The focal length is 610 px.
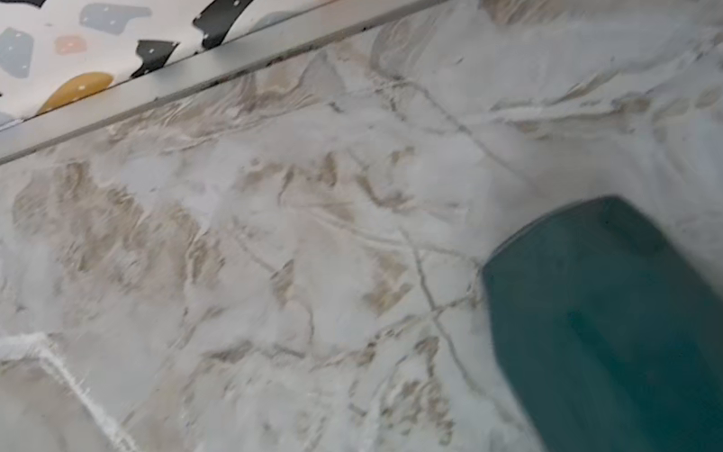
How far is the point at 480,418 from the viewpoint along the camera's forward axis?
27.7 cm

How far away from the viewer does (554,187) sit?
302 millimetres

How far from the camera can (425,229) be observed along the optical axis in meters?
0.304

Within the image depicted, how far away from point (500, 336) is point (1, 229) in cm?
28.3

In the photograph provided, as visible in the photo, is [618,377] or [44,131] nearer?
[618,377]

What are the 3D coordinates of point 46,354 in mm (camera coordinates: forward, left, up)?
(306, 173, -65)

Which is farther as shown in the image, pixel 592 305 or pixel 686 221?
pixel 686 221

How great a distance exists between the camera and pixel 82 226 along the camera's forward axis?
1.066ft

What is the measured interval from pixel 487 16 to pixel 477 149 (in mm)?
70

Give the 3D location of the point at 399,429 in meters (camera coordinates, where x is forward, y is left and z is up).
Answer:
(0.280, -0.014, -0.084)

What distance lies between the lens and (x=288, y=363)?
0.292 metres

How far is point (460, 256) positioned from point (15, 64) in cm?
27.5

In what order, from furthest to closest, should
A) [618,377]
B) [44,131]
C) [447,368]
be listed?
[44,131]
[447,368]
[618,377]

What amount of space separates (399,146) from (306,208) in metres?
0.056

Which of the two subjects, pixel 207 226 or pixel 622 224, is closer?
pixel 622 224

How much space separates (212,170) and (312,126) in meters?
0.059

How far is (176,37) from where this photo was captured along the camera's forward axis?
354 mm

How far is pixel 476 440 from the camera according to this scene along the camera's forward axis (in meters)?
0.275

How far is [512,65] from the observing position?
323 millimetres

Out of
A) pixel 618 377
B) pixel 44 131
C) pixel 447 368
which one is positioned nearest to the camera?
pixel 618 377

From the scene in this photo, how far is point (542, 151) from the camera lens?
0.308 m

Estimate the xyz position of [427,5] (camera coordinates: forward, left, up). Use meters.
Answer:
(0.343, -0.033, 0.113)

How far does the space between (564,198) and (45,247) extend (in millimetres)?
275
